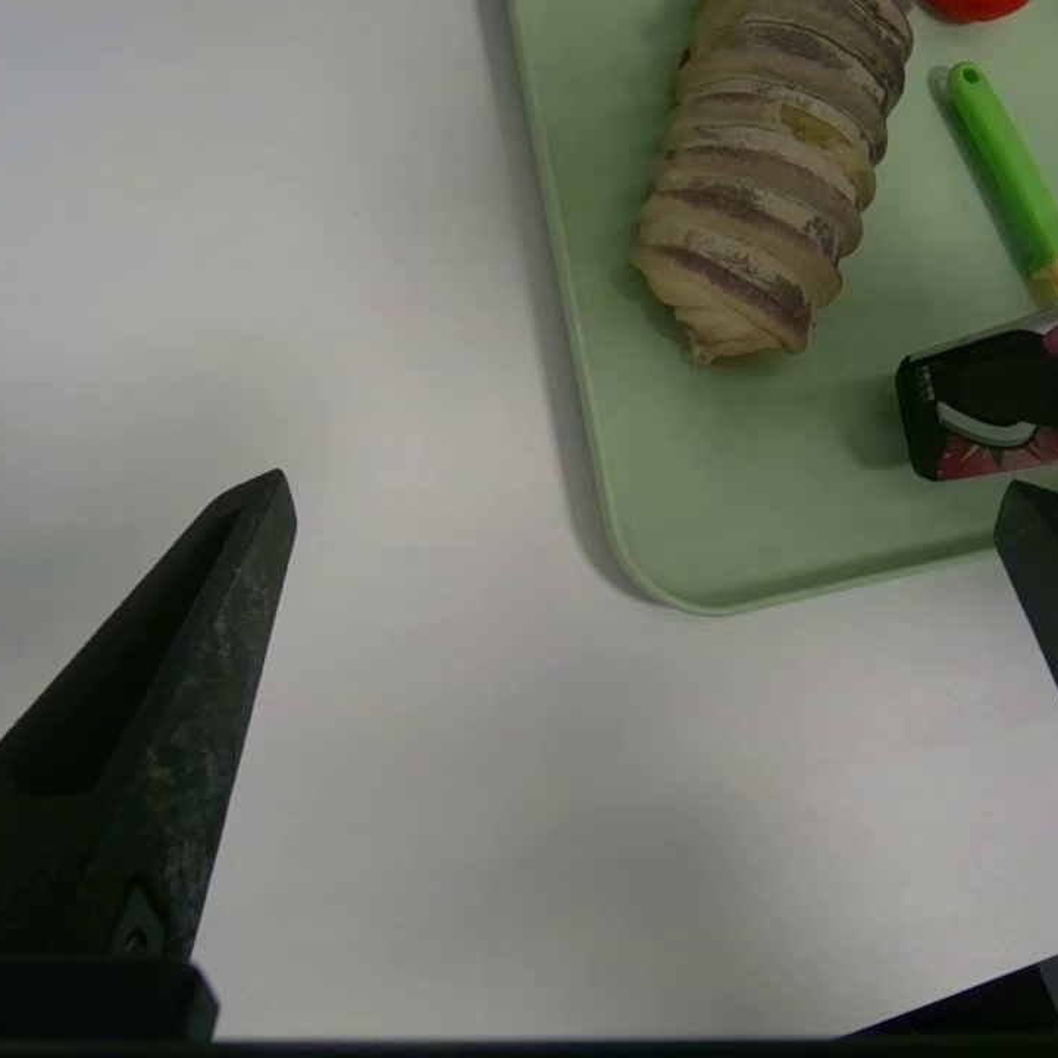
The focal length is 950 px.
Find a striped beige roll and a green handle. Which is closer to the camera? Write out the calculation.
Striped beige roll: pixel (788, 83), depth ≈ 27.1 cm
Green handle: pixel (1017, 181), depth ≈ 32.8 cm
Compare the depths: 27.1 < 32.8
Answer: striped beige roll
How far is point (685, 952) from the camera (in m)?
0.285
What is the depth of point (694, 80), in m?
0.280
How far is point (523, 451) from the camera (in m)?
0.284
